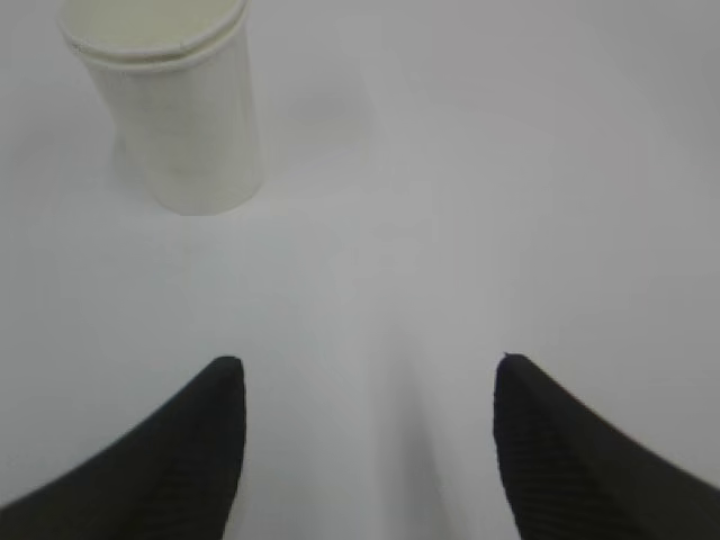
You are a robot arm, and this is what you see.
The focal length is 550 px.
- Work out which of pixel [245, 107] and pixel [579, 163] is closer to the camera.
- pixel [245, 107]
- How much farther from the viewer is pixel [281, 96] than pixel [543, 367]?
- 11cm
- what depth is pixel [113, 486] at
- 7cm
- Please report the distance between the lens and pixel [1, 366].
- 21cm
